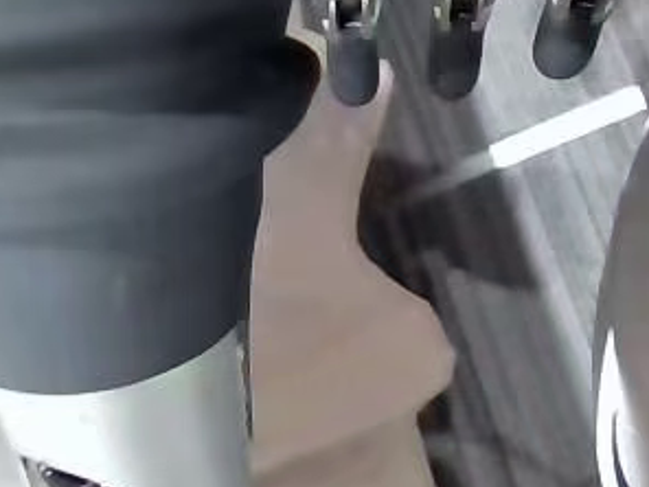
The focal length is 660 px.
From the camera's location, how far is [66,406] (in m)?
0.065

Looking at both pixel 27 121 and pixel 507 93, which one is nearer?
pixel 27 121

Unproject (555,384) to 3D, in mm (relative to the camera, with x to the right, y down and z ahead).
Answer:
(208, 127, 583)

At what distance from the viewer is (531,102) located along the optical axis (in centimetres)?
61.8

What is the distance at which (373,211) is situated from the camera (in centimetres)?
67.3

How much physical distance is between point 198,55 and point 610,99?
611mm

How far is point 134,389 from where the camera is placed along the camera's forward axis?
6.6cm

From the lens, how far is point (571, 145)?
60.0 centimetres

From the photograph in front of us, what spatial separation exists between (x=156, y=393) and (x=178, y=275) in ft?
0.043

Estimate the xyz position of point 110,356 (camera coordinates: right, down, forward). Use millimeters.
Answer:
(-20, 11, 63)

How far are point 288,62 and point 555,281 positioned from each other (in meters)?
0.575

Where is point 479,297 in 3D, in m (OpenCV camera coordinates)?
(0.147, 0.051, 0.620)

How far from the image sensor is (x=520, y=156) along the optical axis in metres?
0.617

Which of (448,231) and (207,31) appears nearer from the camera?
(207,31)

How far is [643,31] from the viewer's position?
1.916ft

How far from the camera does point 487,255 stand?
621 millimetres

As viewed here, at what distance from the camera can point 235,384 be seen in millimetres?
76

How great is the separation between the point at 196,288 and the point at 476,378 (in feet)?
1.908

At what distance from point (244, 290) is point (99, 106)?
2.6 cm

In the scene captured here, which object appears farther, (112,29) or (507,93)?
(507,93)

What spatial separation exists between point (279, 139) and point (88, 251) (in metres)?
0.020
